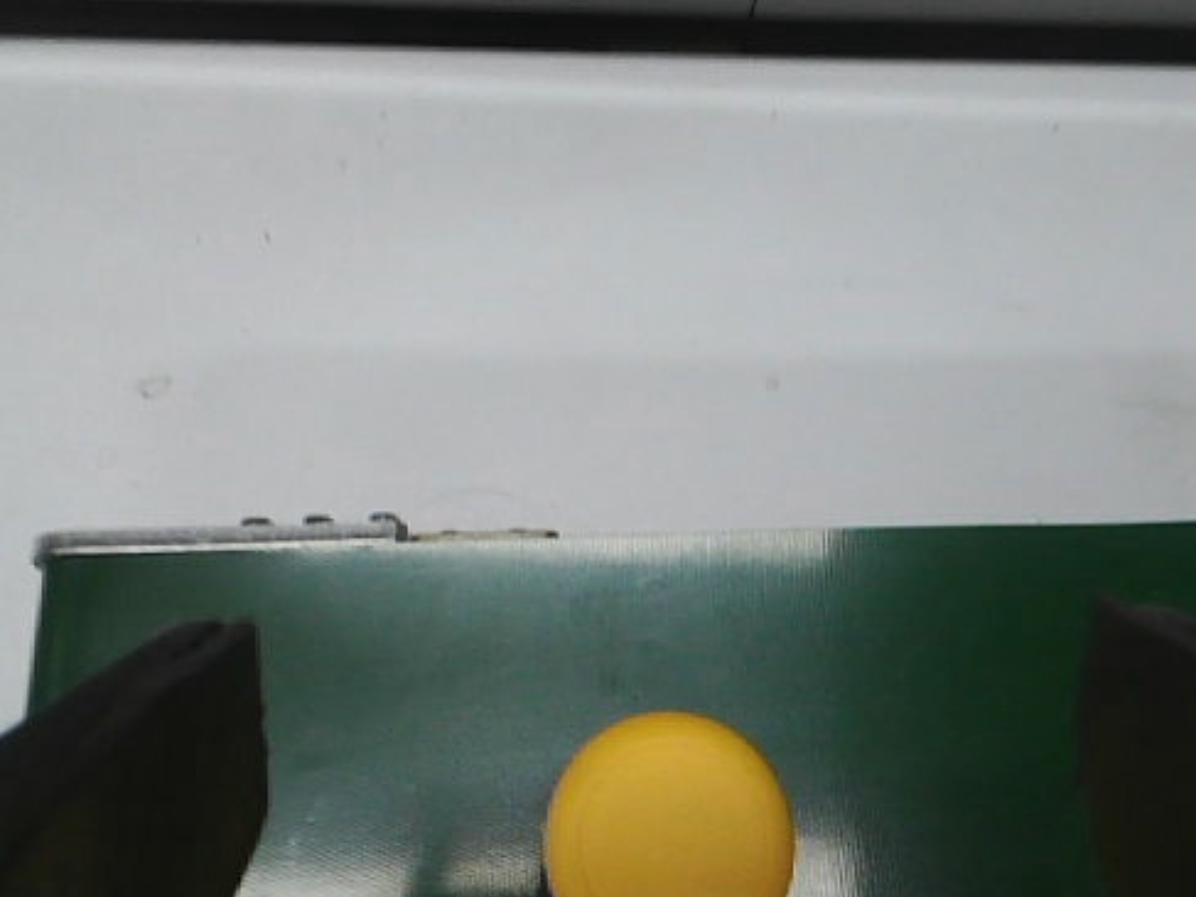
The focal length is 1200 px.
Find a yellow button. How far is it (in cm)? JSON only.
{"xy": [671, 824], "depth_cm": 16.7}
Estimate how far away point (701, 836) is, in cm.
16.6
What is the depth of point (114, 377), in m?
0.341
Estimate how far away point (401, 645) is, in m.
0.255
